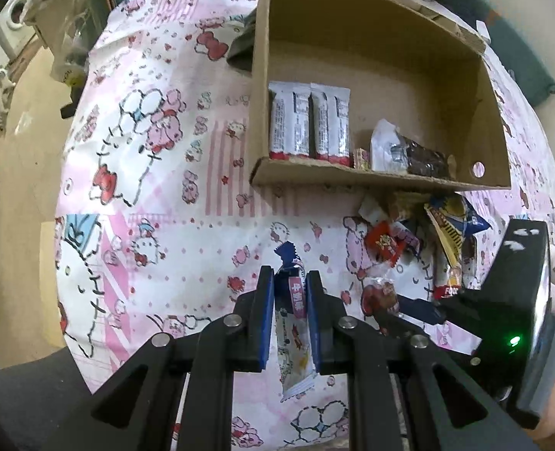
Compute the depth of the dark brown packet at x=426, y=158 in camera coordinates. Measure in millimetres.
Answer:
~235 mm
Now find how far the dark brown packet at x=426, y=158 is from the pink cartoon-print sheet at x=172, y=201. Measure in millimetres.
Answer:
~277 mm
Out of the pink cartoon-print sheet at x=172, y=201 and the spot at pixel x=262, y=297, which one is the farther away?
Answer:
the pink cartoon-print sheet at x=172, y=201
Looking at this photo, is the spot at pixel x=315, y=258 or the spot at pixel x=413, y=103 farther from where the picture was taken?
Answer:
the spot at pixel x=413, y=103
Roughly how far is the spot at pixel x=315, y=258 from the spot at pixel x=238, y=88 in the actual scene? Measure in millimetres.
Answer:
~197 mm
Can you tell if the spot at pixel x=238, y=88 is more than 100 mm away from the camera?
Answer:
yes
I need the actual distance from the spot at pixel x=262, y=297 to the spot at pixel x=354, y=269, not the on-screen one. Measure in millimetres.
Answer:
~140 mm
